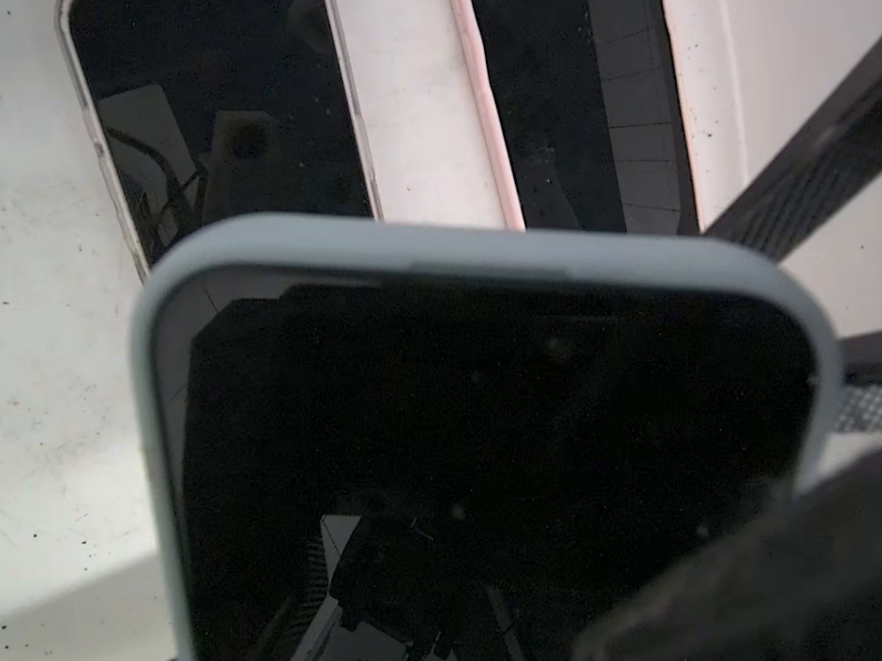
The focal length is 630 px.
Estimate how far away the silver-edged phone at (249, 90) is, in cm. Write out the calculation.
Actual size: about 7.4 cm
Endpoints: (95, 126), (345, 69)
Size in pixels = sqrt((345 - 95)^2 + (126 - 69)^2) = 256 px
Distance from the camera = focal length * actual size / size in pixels = 630 * 7.4 / 256 = 18.2 cm
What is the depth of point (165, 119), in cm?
18.2
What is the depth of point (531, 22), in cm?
20.6
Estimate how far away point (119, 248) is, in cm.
19.1
